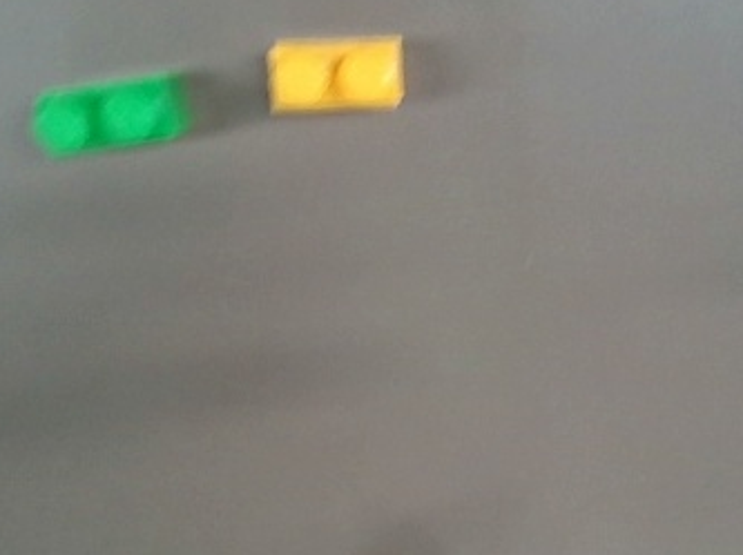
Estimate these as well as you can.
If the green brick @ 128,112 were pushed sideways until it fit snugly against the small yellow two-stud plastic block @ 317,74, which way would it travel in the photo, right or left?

right

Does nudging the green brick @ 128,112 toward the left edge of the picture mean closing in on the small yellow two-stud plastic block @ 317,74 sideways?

no

